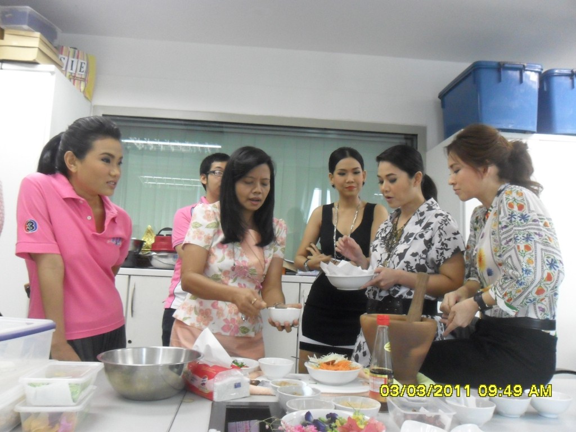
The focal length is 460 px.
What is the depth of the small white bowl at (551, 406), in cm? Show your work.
Edges: (533, 407), (571, 398)
Actual span ≈ 9.0 cm
Span in pixels = sqrt((571 - 533)^2 + (407 - 398)^2) = 39 px
Distance from the camera = focal length * actual span / span in pixels = 460 * 9.0 / 39 = 106.2 cm
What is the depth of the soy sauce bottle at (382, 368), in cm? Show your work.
Edges: (381, 314), (381, 409)
Actual span ≈ 23.0 cm
Span in pixels = 409 - 314 = 95 px
Distance from the camera = focal length * actual span / span in pixels = 460 * 23.0 / 95 = 111.4 cm
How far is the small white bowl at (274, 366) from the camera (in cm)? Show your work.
Edges: (259, 365), (294, 365)
Actual span ≈ 9.4 cm
Span in pixels = 294 - 259 = 35 px
Distance from the camera = focal length * actual span / span in pixels = 460 * 9.4 / 35 = 123.5 cm
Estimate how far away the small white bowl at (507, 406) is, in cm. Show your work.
Edges: (489, 399), (530, 401)
Actual span ≈ 9.2 cm
Span in pixels = sqrt((530 - 489)^2 + (401 - 399)^2) = 41 px
Distance from the camera = focal length * actual span / span in pixels = 460 * 9.2 / 41 = 103.2 cm
